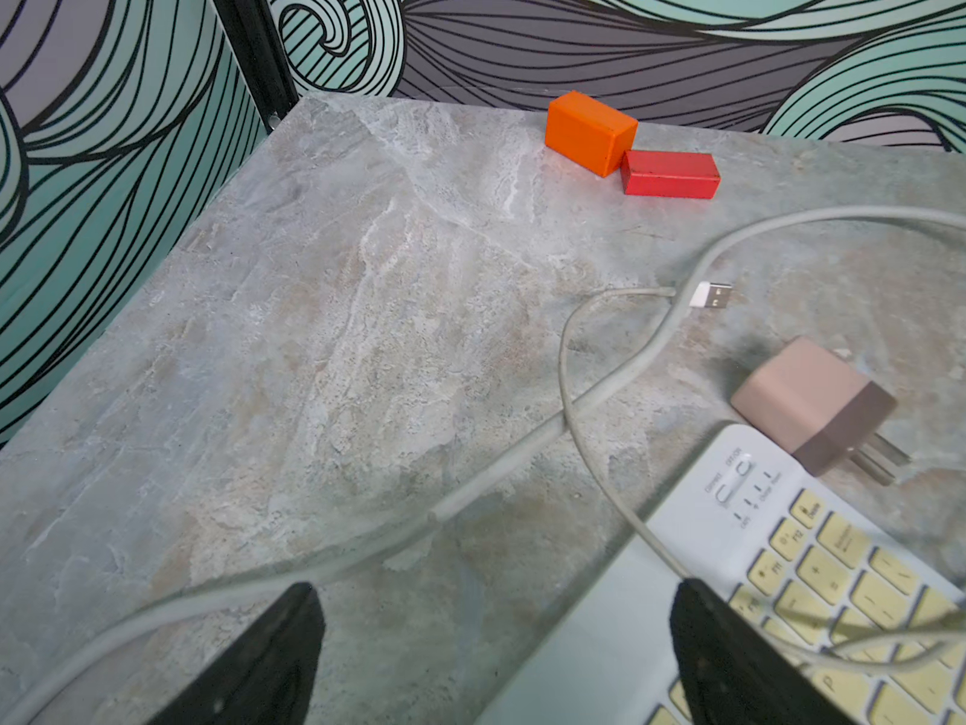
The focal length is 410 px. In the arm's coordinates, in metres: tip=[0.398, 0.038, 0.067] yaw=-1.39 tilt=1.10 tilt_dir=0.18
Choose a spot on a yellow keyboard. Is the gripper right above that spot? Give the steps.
Yellow keyboard: pixel (831, 596)
Where the gripper would land: (497, 630)
Error right in the image ~ 0.123 m
Error up in the image ~ 0.009 m
Image right, in the arm's axes = (cos(yaw), sin(yaw)) = (cos(-1.39), sin(-1.39)) = (0.180, -0.984)
Image up, in the arm's axes = (-sin(yaw), cos(yaw)) = (0.984, 0.180)
Move = error right * image right + error up * image up = 0.123 * (0.180, -0.984) + 0.009 * (0.984, 0.180) = (0.031, -0.119) m
Goal = tip + move = (0.398, 0.038) + (0.031, -0.119) = (0.429, -0.081) m
Length of the move = sqrt(0.031**2 + (-0.119)**2) = 0.123 m
Lined up (within 0.02 m)? 0.123 >= 0.02, so no
